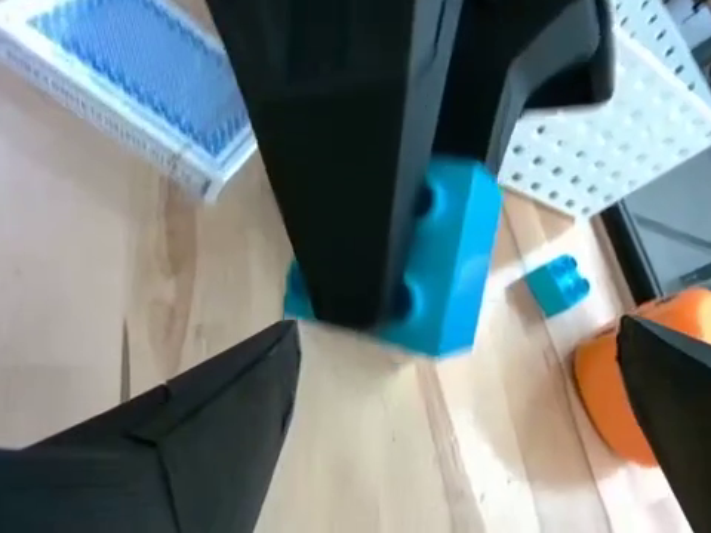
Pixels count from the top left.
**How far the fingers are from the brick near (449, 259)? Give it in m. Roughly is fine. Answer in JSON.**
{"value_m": 0.04}

